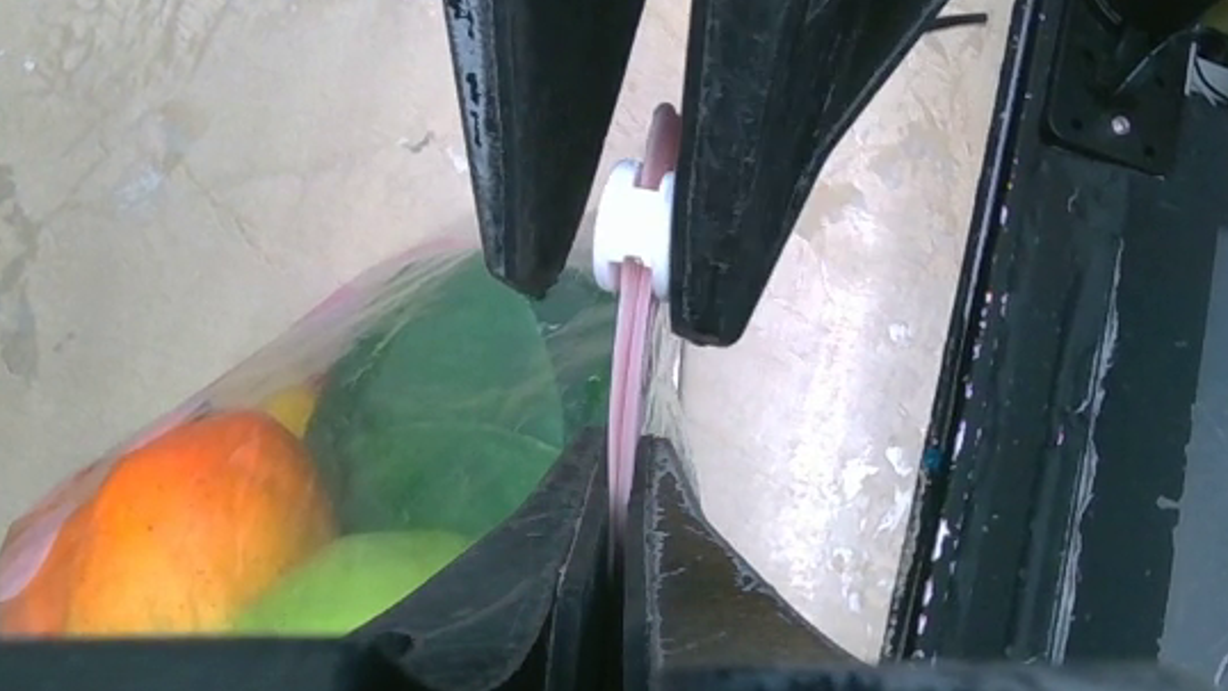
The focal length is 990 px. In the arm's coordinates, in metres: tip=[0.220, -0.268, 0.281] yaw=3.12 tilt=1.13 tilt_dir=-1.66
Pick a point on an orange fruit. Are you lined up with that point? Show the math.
Orange fruit: pixel (204, 514)
Spot straight below the gripper: (559, 530)
Offset right in the picture ≈ -0.085 m
Offset up in the picture ≈ -0.006 m
Picture right, in the arm's axes = (cos(yaw), sin(yaw)) = (cos(3.12), sin(3.12)) = (-1.000, 0.022)
Picture up, in the arm's axes = (-sin(yaw), cos(yaw)) = (-0.022, -1.000)
Move = offset right × picture right + offset up × picture up = -0.085 × (-1.000, 0.022) + (-0.006) × (-0.022, -1.000) = (0.085, 0.004) m
Goal = tip + move = (0.220, -0.268) + (0.085, 0.004) = (0.305, -0.264) m
Distance to move = √(0.085² + 0.004²) = 0.085 m
Lined up (within 0.02 m)? 0.085 ≥ 0.02, so no
